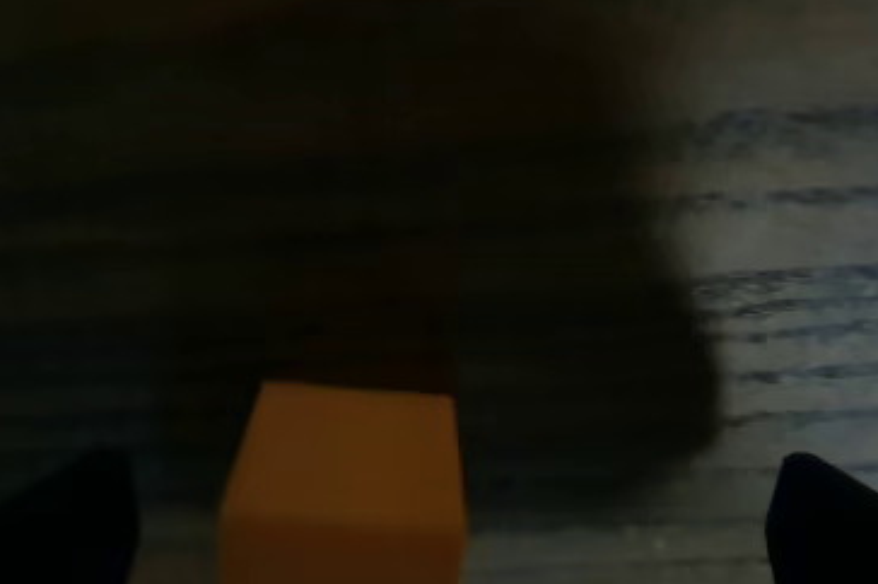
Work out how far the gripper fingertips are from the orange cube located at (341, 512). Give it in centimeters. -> Estimated at 2.3 centimeters.
